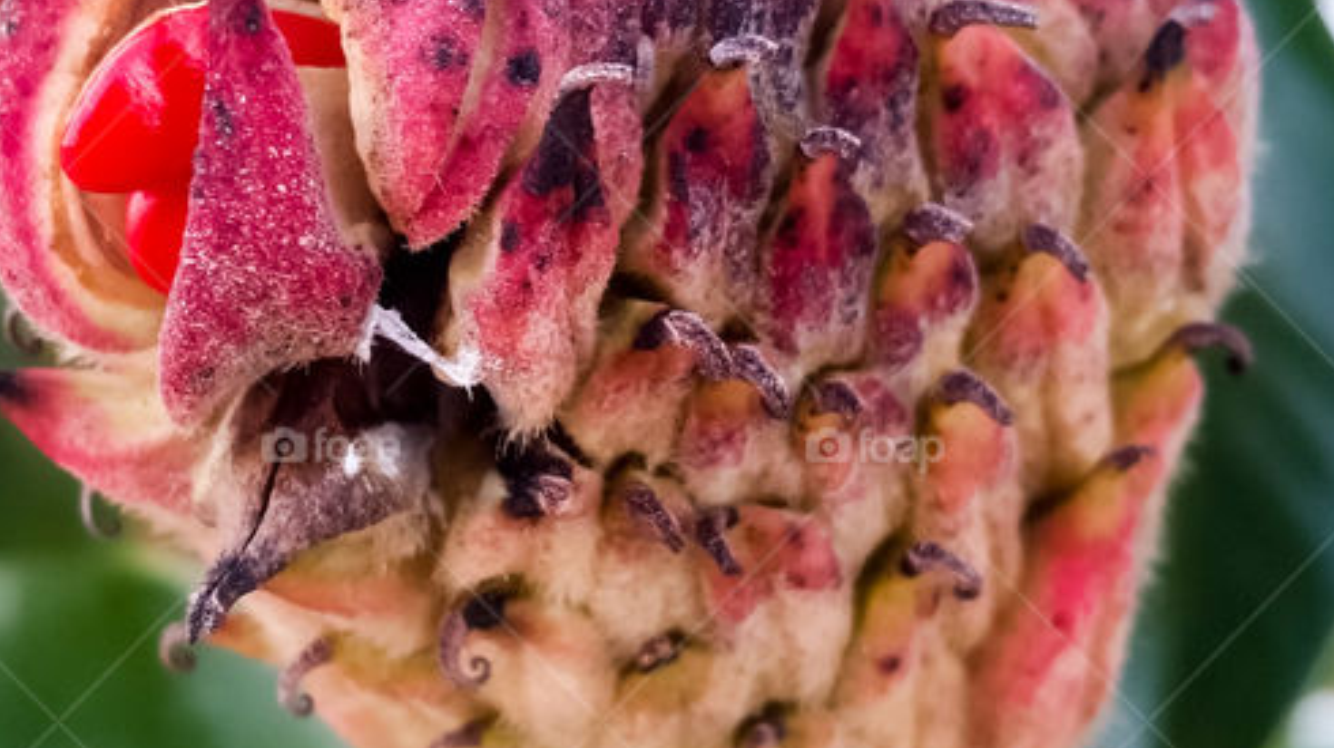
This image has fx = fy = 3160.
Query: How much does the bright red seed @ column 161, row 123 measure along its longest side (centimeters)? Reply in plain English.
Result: The estimate for the length of the bright red seed @ column 161, row 123 is 1.1 cm.
